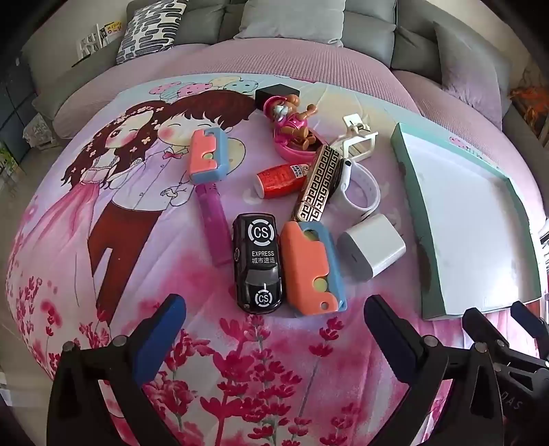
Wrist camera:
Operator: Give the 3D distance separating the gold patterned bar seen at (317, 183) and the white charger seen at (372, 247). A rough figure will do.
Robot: ~69 mm
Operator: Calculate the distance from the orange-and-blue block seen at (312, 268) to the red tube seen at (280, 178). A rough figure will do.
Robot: ~83 mm
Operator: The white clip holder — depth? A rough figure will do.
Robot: ~184 mm
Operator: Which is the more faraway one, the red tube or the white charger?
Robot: The red tube
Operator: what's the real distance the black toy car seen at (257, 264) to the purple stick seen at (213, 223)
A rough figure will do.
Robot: ~59 mm
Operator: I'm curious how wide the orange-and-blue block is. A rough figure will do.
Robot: ~41 mm
